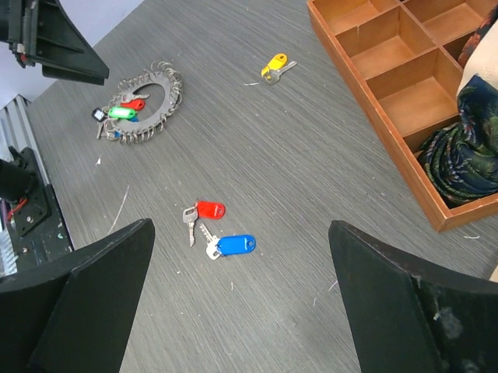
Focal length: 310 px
Prompt: is the red-tagged key at (210, 210) on the right of the claw? Return a boolean.
Response: false

Prompt: is the blue-tagged key at (232, 245) farther than 29 centimeters from the gripper fingertips, measured straight-line? Return a boolean.
Response: false

